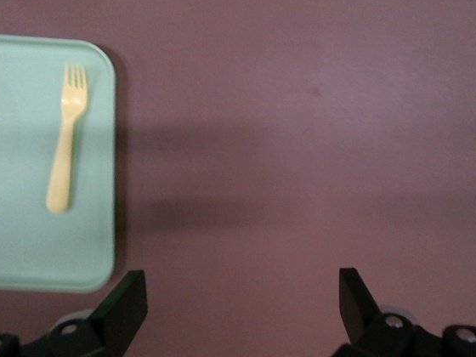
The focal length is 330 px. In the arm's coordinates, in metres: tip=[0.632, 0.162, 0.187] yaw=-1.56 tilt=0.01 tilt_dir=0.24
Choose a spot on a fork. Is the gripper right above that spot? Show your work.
Fork: pixel (74, 87)
Where the gripper would land: (253, 190)
Gap right in the image: about -0.186 m
Gap up in the image: about 0.113 m
Image right, in the arm's axes = (cos(yaw), sin(yaw)) = (cos(-1.56), sin(-1.56)) = (0.011, -1.000)
Image up, in the arm's axes = (-sin(yaw), cos(yaw)) = (1.000, 0.011)
Move = gap right * image right + gap up * image up = -0.186 * (0.011, -1.000) + 0.113 * (1.000, 0.011) = (0.111, 0.187) m
New position = tip + move = (0.632, 0.162) + (0.111, 0.187) = (0.743, 0.349) m
Distance to move = sqrt(0.111^2 + 0.187^2) = 0.217 m
Lined up (within 0.02 m)? 0.217 >= 0.02, so no
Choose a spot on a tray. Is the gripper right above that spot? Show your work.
Tray: pixel (42, 250)
Where the gripper would land: (253, 190)
Gap right in the image: about -0.237 m
Gap up in the image: about -0.065 m
Image right, in the arm's axes = (cos(yaw), sin(yaw)) = (cos(-1.56), sin(-1.56)) = (0.011, -1.000)
Image up, in the arm's axes = (-sin(yaw), cos(yaw)) = (1.000, 0.011)
Move = gap right * image right + gap up * image up = -0.237 * (0.011, -1.000) + (-0.065) * (1.000, 0.011) = (-0.068, 0.236) m
New position = tip + move = (0.632, 0.162) + (-0.068, 0.236) = (0.564, 0.398) m
Distance to move = sqrt((-0.068)^2 + 0.236^2) = 0.246 m
Lined up (within 0.02 m)? 0.246 >= 0.02, so no
